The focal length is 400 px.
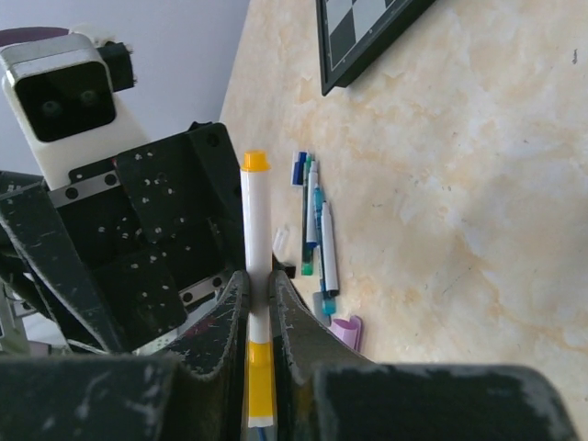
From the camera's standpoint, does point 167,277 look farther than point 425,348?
No

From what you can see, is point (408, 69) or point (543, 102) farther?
point (408, 69)

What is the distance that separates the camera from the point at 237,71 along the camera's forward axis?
2.242 feet

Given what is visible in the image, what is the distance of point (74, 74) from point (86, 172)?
0.05 m

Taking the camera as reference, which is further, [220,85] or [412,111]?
[220,85]

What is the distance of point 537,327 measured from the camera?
0.18 m

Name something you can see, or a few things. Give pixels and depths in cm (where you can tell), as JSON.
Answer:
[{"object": "white marker", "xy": [256, 220], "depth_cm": 12.8}, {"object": "larger yellow cap", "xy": [258, 376]}]

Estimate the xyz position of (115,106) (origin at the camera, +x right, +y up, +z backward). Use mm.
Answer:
(-94, 60, -203)

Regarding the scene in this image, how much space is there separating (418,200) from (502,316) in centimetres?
8.8

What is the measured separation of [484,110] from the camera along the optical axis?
0.22m

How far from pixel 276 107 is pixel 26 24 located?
0.47 m

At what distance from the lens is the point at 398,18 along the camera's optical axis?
0.27 meters

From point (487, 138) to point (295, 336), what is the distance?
182mm

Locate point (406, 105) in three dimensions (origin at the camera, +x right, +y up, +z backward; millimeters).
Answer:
(77, 80, -279)

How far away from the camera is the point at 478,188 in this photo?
0.22m

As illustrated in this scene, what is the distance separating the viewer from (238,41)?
2.441ft

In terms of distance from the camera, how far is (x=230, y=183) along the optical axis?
0.21 metres

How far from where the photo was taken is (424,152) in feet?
0.85
